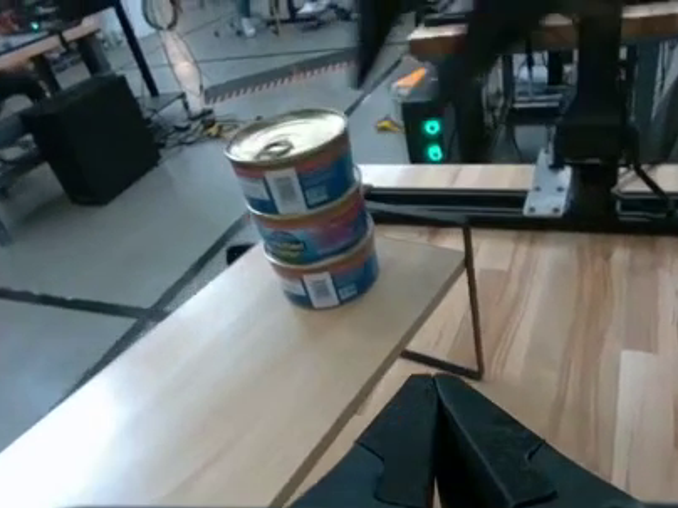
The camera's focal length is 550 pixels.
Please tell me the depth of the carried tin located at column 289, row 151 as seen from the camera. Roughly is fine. 0.35 m.
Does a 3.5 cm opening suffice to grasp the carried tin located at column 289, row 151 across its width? No.
